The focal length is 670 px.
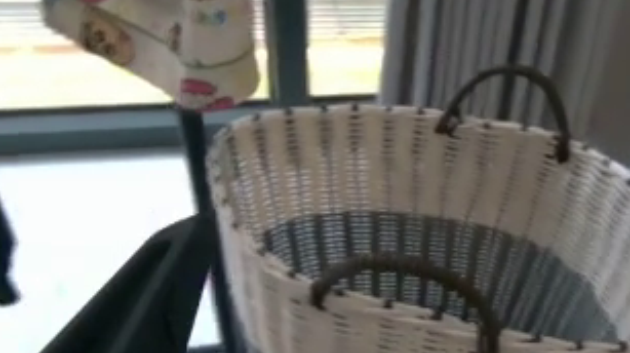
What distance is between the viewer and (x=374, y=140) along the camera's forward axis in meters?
0.734

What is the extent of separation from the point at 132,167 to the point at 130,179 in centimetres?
3.4

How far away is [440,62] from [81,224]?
62.9 cm

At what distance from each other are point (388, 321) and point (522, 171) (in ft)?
1.038

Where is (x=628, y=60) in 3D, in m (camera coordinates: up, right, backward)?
(0.208, 0.557, -1.142)

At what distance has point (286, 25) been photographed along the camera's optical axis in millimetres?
1200

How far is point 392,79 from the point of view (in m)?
1.160

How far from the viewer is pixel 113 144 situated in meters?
1.230

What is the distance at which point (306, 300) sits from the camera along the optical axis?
1.564 ft

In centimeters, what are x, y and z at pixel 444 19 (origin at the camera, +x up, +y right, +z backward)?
(25.1, 21.1, -108.3)

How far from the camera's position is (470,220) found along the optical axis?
0.741m

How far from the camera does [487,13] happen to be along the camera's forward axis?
1.069 meters

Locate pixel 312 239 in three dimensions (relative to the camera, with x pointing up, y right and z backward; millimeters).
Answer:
(-72, 0, -759)

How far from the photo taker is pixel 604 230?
637 millimetres

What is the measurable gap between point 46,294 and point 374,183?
20.61 inches

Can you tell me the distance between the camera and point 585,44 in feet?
3.579

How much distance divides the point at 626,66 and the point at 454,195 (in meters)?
0.615
